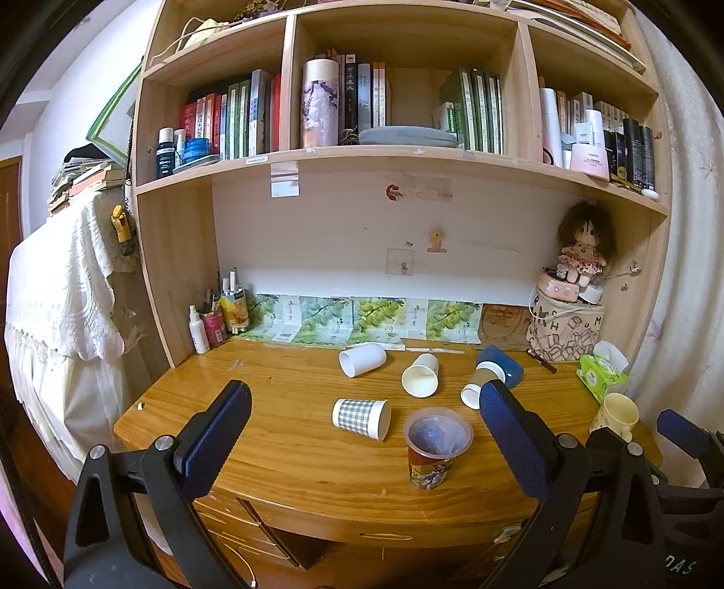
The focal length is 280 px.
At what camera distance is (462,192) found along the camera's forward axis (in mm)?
612

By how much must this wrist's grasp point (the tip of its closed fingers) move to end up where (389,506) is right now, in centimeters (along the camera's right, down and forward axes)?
(3.7, 24.4, 17.6)

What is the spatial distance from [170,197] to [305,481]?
26.29 inches

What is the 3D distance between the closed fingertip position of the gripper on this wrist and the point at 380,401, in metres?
0.321

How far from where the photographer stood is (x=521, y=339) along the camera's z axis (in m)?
0.714

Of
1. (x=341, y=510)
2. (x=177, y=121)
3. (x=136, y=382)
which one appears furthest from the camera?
(x=136, y=382)

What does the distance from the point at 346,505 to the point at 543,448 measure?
13.68 inches

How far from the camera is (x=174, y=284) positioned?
0.577 m

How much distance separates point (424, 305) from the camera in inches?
29.00

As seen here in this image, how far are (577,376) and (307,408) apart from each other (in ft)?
2.124

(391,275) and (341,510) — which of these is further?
(391,275)

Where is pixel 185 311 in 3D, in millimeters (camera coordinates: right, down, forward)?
(-465, 20, 625)

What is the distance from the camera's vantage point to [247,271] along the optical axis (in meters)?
0.770

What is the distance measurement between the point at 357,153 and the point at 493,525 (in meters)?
0.567

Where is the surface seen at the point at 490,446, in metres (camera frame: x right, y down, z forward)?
(0.216, 0.242, 0.390)

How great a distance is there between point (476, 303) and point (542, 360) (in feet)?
0.788

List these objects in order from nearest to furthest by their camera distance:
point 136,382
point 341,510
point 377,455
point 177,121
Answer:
point 341,510 < point 377,455 < point 177,121 < point 136,382

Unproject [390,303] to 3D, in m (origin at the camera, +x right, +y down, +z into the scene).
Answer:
(0.076, 0.001, 0.749)

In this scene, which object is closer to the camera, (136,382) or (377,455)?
(377,455)

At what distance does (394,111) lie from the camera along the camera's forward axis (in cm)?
55.3

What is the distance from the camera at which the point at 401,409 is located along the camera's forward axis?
0.496 meters

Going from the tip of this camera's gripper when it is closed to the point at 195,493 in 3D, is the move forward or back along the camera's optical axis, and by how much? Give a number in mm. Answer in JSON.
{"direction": "back", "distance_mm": 71}

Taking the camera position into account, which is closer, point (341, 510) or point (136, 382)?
point (341, 510)

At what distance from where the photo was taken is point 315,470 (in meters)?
0.366

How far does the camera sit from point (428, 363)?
529 millimetres

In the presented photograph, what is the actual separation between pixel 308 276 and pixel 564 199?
2.433ft

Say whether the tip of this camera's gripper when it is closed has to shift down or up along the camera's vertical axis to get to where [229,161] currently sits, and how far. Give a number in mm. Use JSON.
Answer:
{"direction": "up", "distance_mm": 266}
